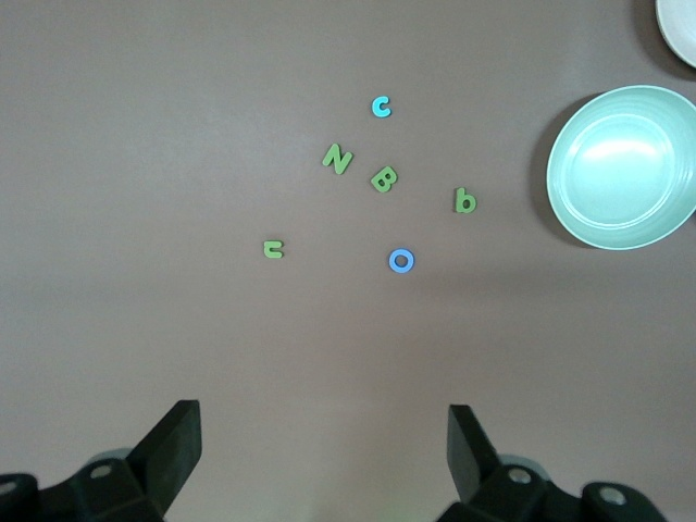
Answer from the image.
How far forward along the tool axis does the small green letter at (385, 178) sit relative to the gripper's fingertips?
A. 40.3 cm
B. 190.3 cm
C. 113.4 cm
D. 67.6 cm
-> A.
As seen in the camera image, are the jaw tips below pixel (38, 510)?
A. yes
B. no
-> B.
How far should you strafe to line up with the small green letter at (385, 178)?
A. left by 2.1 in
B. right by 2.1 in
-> B.
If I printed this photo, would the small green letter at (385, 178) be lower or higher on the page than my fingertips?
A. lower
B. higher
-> B.
